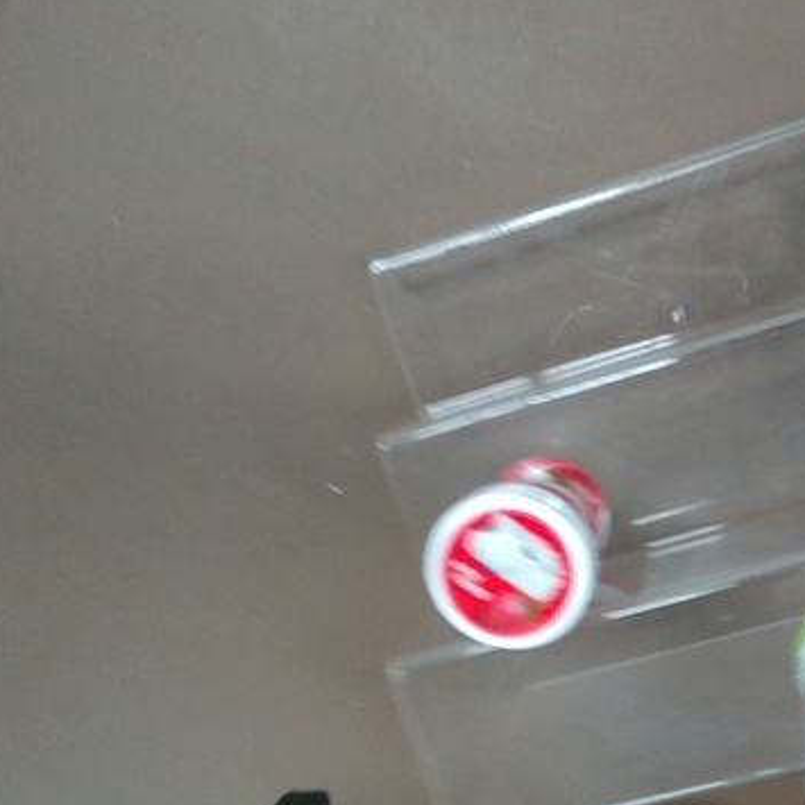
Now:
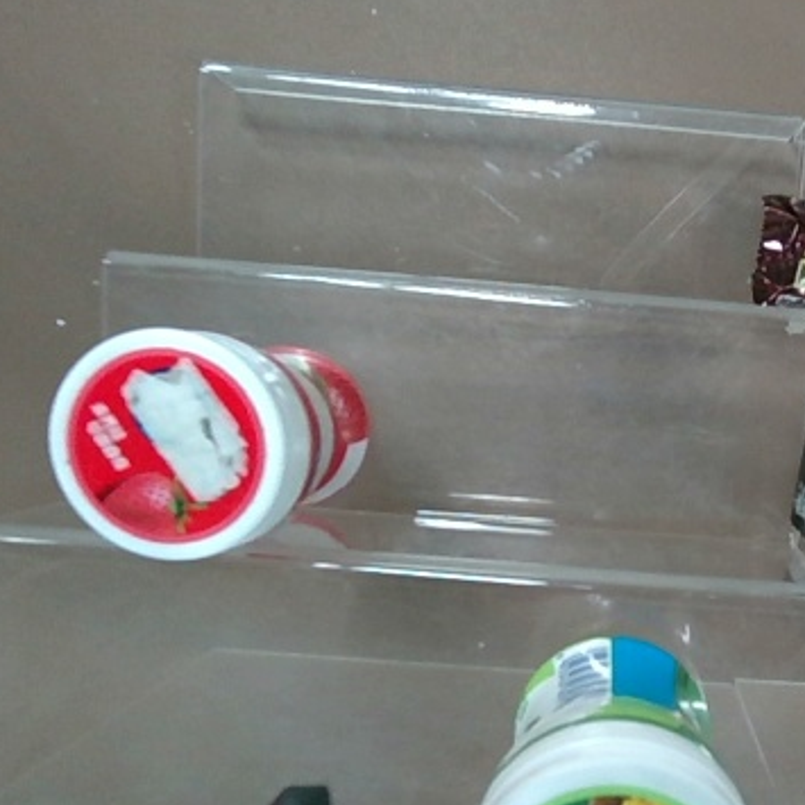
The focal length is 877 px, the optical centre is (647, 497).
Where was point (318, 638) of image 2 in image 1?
[639, 662]
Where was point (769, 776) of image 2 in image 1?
out of view
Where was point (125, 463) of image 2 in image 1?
[487, 594]
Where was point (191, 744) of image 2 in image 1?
[581, 759]
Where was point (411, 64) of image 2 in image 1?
[512, 195]
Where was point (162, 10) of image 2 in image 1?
[321, 234]
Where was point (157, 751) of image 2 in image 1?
[561, 770]
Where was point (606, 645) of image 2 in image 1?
out of view
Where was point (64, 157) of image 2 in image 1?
[296, 370]
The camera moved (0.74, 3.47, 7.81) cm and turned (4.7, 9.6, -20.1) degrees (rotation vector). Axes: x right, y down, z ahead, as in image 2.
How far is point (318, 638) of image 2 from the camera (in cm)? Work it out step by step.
Same point in image 1: (639, 662)
Lens distortion: small
With the camera's turn undone = (639, 662) rotated by (-4.7, -9.6, 20.1) degrees = (420, 701)
Disparity in x = 420 − 318 = 102 px
Pixels from centre = 420 − 647 = -227 px
Depth = (focal length × move right − pixels from centre × move ahead) ÷ disparity = (877 × 0.74 − (-227) × 7.81) ÷ 102 = (648.98 − (-1772.87)) ÷ 102 = 2421.85 ÷ 102 = 23.7 cm
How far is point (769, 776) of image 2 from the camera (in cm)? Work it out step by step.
Same point in image 1: out of view, so can't triangulate
Estimated depth ≈ 24.3 cm
